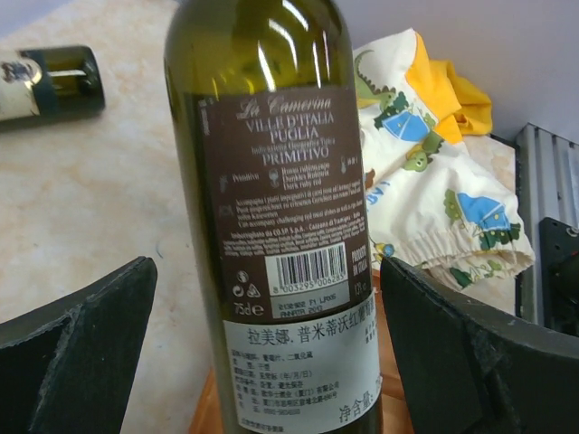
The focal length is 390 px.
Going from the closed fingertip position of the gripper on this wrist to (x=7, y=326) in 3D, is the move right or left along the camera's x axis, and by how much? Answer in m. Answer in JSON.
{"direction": "left", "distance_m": 0.053}

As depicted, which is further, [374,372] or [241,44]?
[374,372]

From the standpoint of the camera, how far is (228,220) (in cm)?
13.1

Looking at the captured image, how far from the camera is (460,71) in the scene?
64.3 cm

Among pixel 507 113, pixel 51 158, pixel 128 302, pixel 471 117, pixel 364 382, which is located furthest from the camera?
pixel 507 113

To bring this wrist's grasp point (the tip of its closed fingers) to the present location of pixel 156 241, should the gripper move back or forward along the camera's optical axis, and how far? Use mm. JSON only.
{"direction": "forward", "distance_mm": 224}

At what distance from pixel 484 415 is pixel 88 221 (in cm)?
37.2

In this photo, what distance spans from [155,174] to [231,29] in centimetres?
32.2

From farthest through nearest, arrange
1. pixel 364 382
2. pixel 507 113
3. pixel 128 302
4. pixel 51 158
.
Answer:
pixel 507 113
pixel 51 158
pixel 364 382
pixel 128 302

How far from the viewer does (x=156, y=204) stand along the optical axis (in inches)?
15.63

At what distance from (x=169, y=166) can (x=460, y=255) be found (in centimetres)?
31.8

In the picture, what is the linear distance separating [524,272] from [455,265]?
13.6 centimetres

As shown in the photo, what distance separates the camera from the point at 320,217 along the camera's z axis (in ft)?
0.433

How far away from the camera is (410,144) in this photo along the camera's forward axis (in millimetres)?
457

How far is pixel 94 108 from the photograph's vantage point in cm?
42.0

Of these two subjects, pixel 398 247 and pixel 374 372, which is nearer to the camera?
pixel 374 372

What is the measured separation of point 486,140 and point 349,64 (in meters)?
0.548

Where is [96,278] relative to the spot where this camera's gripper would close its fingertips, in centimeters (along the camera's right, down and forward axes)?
(-16.3, 3.5, 18.8)

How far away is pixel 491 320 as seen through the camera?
0.294 feet

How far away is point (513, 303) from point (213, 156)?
430mm

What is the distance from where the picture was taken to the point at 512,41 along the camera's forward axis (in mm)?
589

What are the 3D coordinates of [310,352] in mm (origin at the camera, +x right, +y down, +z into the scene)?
(7, 47, 137)

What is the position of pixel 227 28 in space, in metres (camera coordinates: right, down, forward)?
(-0.020, -0.061, 0.125)

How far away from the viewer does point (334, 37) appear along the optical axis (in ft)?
0.445

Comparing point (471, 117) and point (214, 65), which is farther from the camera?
point (471, 117)

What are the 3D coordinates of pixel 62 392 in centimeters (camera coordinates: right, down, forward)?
(-4.9, 3.8, 8.1)

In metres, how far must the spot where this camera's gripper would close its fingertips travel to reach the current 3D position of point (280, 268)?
0.018
